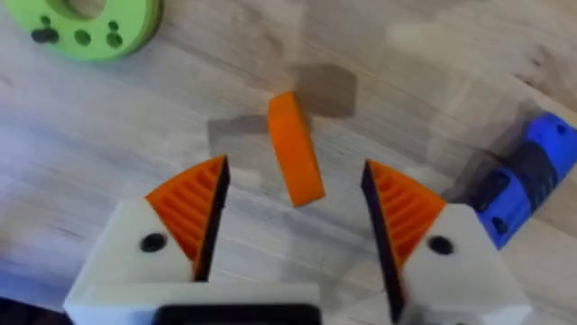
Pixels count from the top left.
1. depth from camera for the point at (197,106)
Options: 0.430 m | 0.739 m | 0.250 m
0.250 m
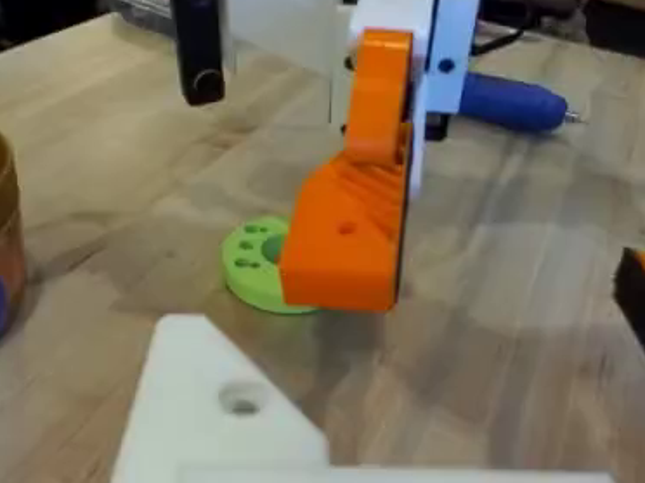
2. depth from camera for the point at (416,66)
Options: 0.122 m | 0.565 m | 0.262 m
0.262 m
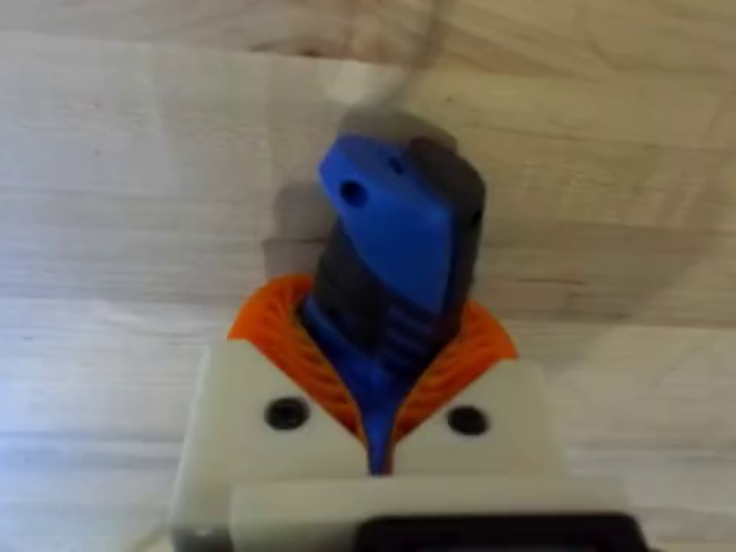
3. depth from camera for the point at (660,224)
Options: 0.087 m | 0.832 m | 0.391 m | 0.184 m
0.184 m
